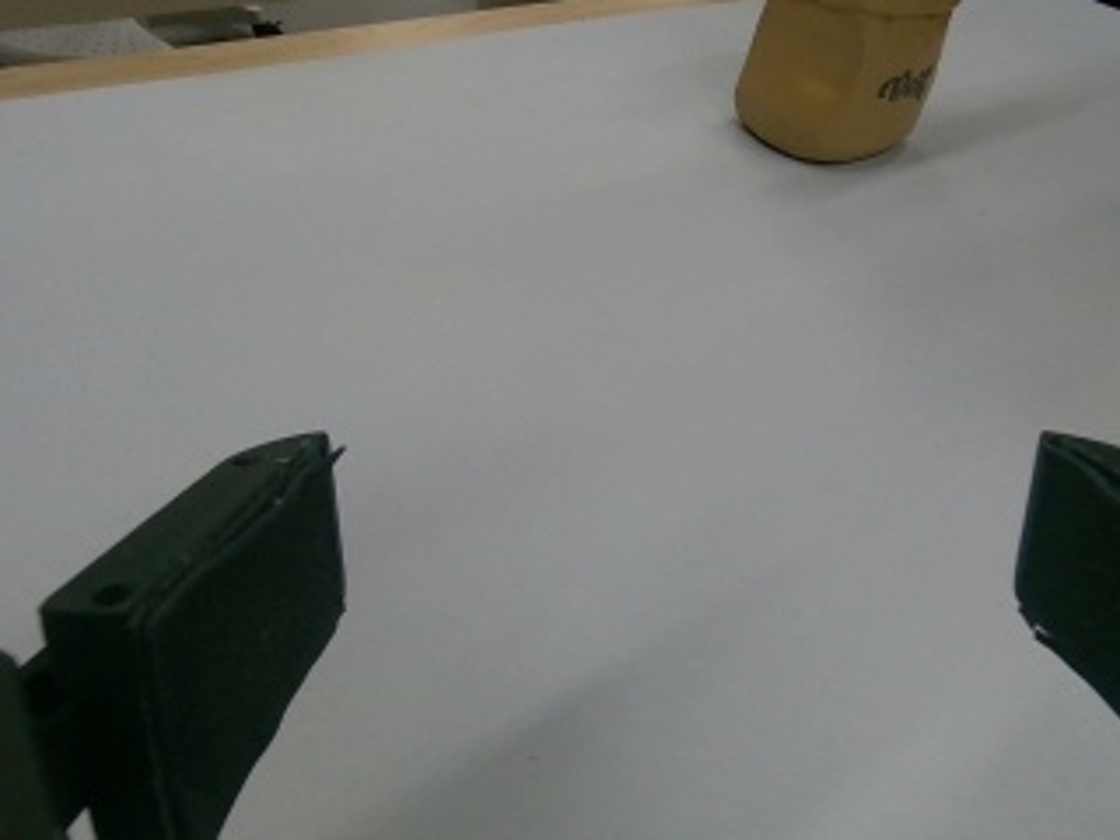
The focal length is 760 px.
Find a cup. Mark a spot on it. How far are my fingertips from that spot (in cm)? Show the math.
Where the fingertips would meet: pixel (660, 470), depth ≈ 11.4 cm
Cup: pixel (845, 54), depth ≈ 29.2 cm
Ahead = object depth - fingertip depth = 29.2 - 11.4 = 17.8 cm
Right of the fingertips ≈ 8.7 cm
Down from the fingertips ≈ -14.9 cm
Distance = √(ahead² + right² + down²) = √(17.8² + 8.7² + (-14.9)²) = 24.8 cm
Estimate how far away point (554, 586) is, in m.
0.17
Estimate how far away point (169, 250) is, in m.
0.24
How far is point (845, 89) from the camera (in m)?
0.30
